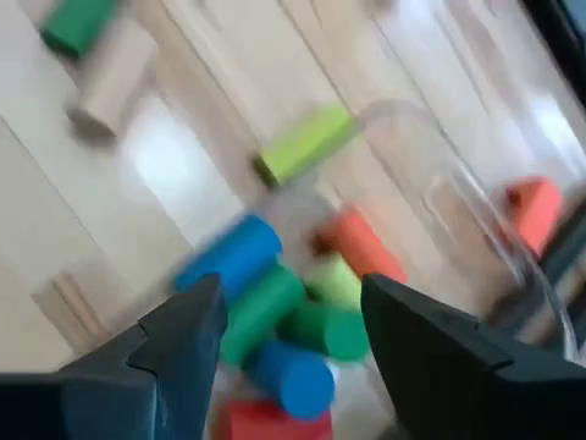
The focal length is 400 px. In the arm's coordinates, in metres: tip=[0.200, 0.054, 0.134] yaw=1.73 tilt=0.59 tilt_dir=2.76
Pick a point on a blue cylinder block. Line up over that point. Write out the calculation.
Blue cylinder block: pixel (233, 254)
Going straight down, the gripper lands at: (204, 282)
Gap right in the picture ≈ 0.012 m
Gap up in the picture ≈ 0.015 m
Picture right, in the arm's axes = (cos(yaw), sin(yaw)) = (cos(1.73), sin(1.73)) = (-0.159, 0.987)
Picture up, in the arm's axes = (-sin(yaw), cos(yaw)) = (-0.987, -0.159)
Move = gap right × picture right + gap up × picture up = 0.012 × (-0.159, 0.987) + 0.015 × (-0.987, -0.159) = (-0.017, 0.009) m
Goal = tip + move = (0.200, 0.054) + (-0.017, 0.009) = (0.183, 0.063) m
Distance to move = √((-0.017)² + 0.009²) = 0.019 m
Lined up before moving (within 0.02 m)? 0.019 < 0.02, so yes
